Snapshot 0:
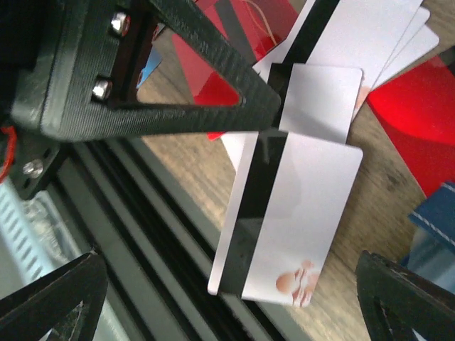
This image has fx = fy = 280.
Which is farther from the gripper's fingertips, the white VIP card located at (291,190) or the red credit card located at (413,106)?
The red credit card.
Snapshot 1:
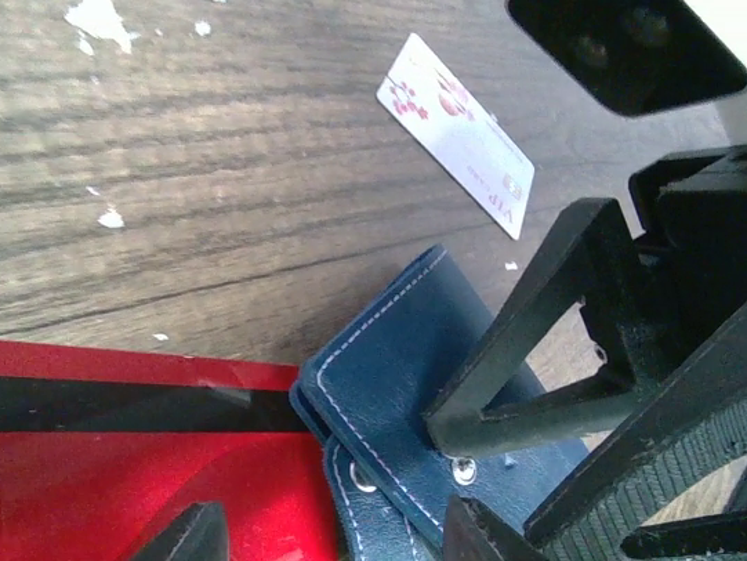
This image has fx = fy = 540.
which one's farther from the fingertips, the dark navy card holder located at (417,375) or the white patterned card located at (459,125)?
The white patterned card.
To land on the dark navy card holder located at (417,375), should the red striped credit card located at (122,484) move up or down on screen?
Up.
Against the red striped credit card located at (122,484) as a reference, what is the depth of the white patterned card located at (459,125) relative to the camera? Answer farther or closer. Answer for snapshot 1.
Farther.
